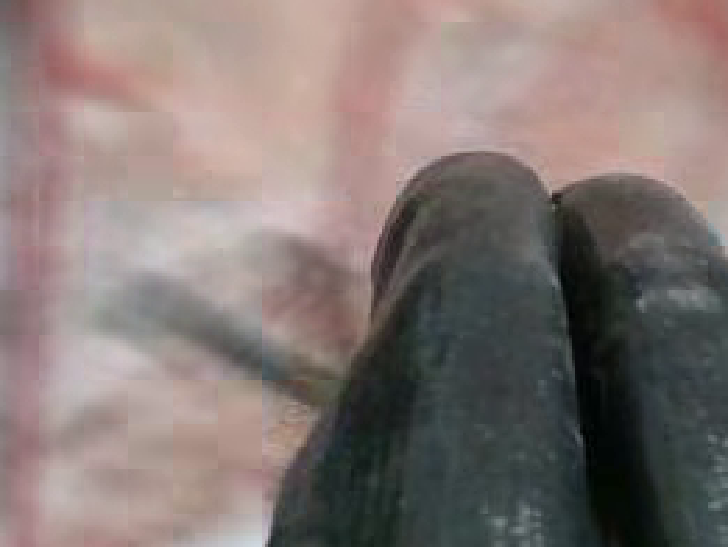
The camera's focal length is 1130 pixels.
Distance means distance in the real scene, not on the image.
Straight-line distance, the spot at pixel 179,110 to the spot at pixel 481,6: 13.1 cm.
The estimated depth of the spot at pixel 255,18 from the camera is 34.6 cm.
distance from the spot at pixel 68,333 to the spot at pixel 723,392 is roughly 37.0 cm
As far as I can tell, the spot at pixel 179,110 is 35.6 cm from the camera.
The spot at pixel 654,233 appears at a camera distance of 7.9 cm.
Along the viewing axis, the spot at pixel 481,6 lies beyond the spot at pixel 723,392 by 35.8 cm.
